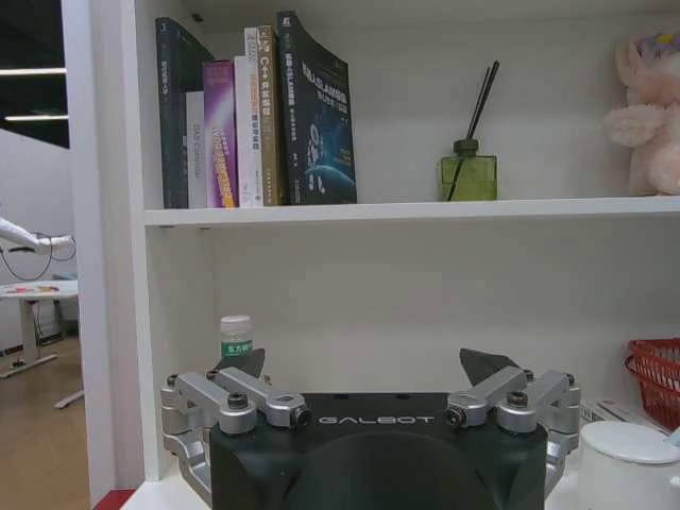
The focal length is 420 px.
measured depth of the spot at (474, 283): 73 cm
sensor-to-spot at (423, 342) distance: 74 cm
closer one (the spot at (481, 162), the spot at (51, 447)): The spot at (481, 162)
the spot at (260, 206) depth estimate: 55 cm
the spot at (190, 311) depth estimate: 64 cm
